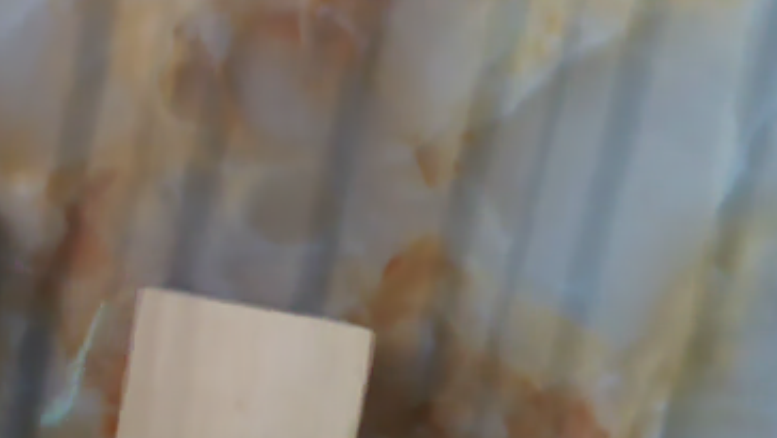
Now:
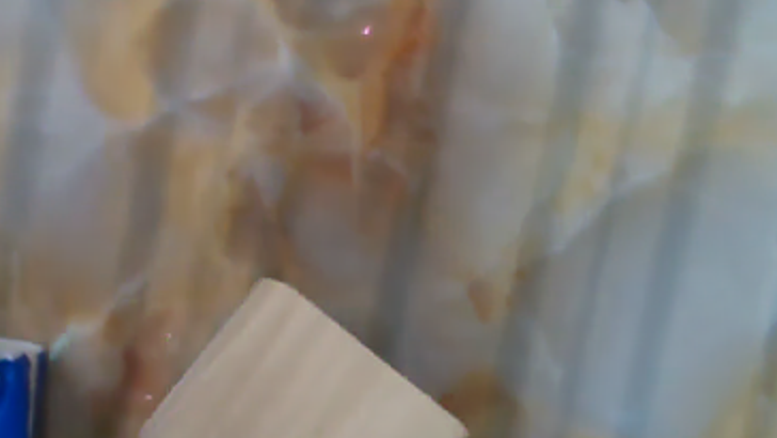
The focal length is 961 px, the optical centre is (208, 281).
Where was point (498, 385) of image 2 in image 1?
[444, 252]
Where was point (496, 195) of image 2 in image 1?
[446, 56]
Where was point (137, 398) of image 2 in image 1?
[80, 258]
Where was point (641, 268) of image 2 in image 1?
[593, 134]
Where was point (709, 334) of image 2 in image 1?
[662, 204]
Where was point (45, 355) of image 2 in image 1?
out of view
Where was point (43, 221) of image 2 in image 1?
out of view
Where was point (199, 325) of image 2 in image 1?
[143, 184]
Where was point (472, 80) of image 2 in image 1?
out of view
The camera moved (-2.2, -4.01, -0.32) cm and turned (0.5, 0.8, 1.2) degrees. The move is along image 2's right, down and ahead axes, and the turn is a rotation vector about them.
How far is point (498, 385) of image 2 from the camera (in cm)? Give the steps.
Same point in image 1: (444, 252)
Lens distortion: small
Without the rotation = (444, 252) rotated by (-0.5, -0.8, -1.2) degrees = (429, 256)
Parallax in y = 256 - 385 = -129 px
Pixels from centre = 256 - 281 = -25 px
Depth = (focal length * move down - pixels from centre * move ahead) / parallax = (961 * (-4.01) - (-25) * (-0.32)) / (-129) = (-3853.61 - 8) / (-129) = -3861.61 / (-129) = 29.9 cm
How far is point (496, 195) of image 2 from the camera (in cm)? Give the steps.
Same point in image 1: (446, 56)
Lens distortion: small
Without the rotation = (446, 56) rotated by (-0.5, -0.8, -1.2) degrees = (427, 61)
Parallax in y = 61 - 195 = -134 px
Pixels from centre = 61 - 281 = -220 px
Depth = (focal length * move down - pixels from centre * move ahead) / parallax = (961 * (-4.01) - (-220) * (-0.32)) / (-134) = (-3853.61 - 70.4) / (-134) = -3924.01 / (-134) = 29.3 cm
